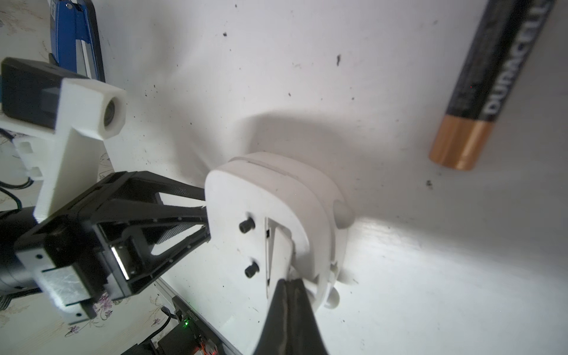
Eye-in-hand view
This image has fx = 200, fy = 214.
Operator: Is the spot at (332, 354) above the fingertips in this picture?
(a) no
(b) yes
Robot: a
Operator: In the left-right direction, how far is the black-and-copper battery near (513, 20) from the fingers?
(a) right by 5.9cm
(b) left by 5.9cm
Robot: a
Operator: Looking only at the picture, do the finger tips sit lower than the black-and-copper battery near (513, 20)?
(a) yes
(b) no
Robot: a
